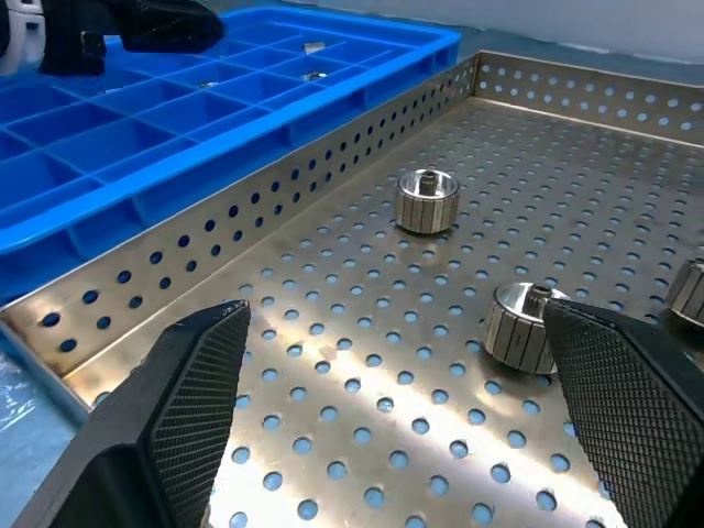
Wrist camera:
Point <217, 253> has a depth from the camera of twenty-three centimetres.
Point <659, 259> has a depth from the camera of twenty-four centimetres.
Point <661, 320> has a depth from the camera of twenty centimetres.
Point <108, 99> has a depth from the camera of thirty-one centimetres.
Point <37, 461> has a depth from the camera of fifteen centimetres.
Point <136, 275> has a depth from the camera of nineteen centimetres.
